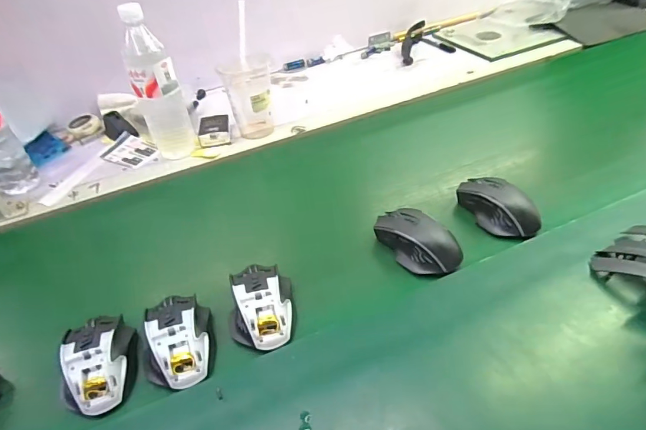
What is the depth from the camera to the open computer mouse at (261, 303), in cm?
47.0
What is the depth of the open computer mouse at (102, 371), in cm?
44.0
